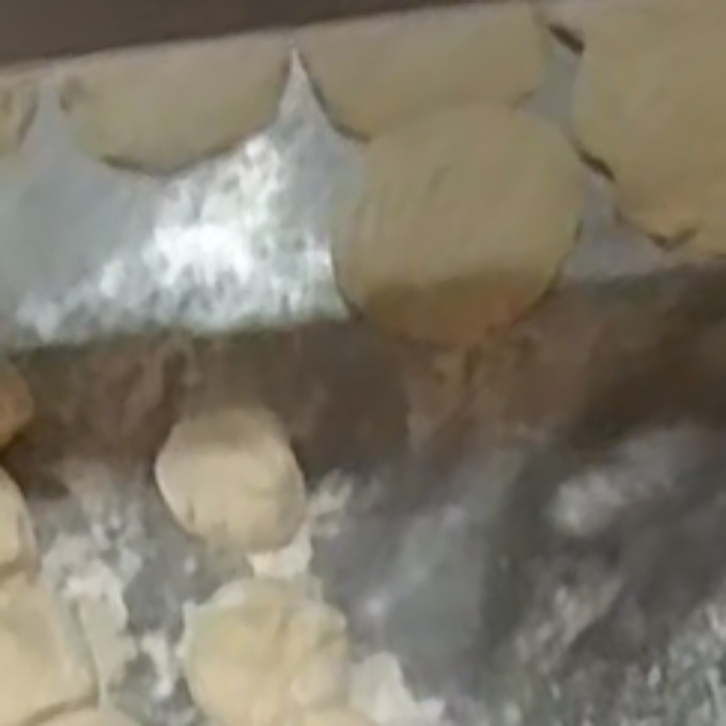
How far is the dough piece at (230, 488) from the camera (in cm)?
61.5
